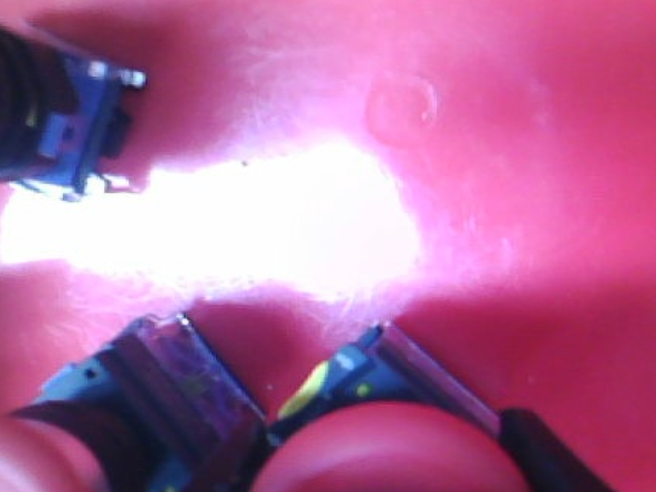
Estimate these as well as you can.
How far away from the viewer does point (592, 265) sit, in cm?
Approximately 16.2 centimeters
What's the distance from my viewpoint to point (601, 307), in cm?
Approximately 16.3 centimeters
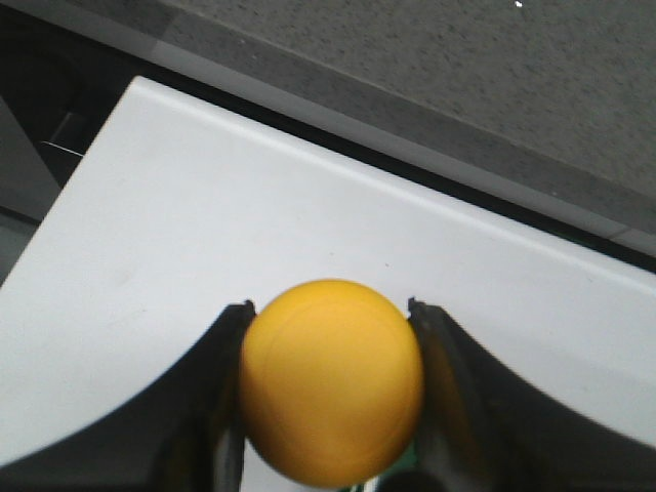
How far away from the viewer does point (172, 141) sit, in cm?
Approximately 38.7 centimeters
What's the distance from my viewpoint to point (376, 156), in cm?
Approximately 41.6 centimeters
